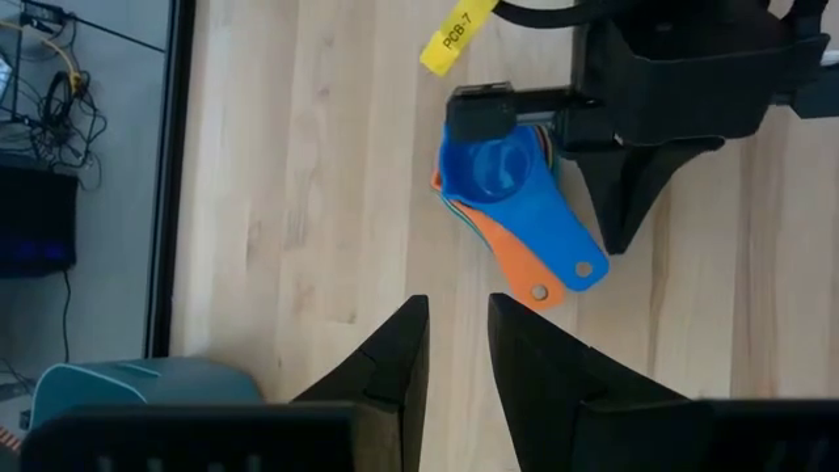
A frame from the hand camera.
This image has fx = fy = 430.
Input: From the camera, how far is the blue measuring cup at (496, 176), in inches?
Output: 11.3
Input: Could you work out how far sideways the hand needs to shift to line up with the blue measuring cup at (496, 176), in inches? Count right as positive.
Output: 1.5
